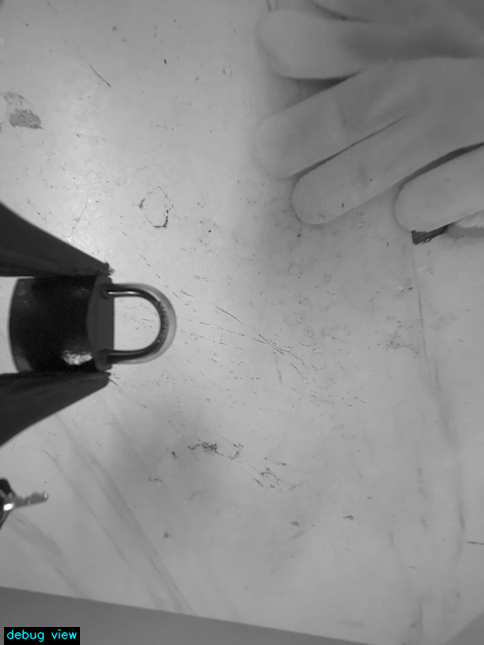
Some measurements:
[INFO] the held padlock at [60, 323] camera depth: 3.3 inches
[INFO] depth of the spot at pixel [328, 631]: 15.7 inches
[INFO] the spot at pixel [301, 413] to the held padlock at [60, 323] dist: 8.0 inches
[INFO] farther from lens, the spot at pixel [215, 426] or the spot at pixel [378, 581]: the spot at pixel [378, 581]
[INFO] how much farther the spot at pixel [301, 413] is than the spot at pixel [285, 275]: 1.9 inches
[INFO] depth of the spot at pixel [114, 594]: 15.3 inches
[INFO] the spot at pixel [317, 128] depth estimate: 6.0 inches
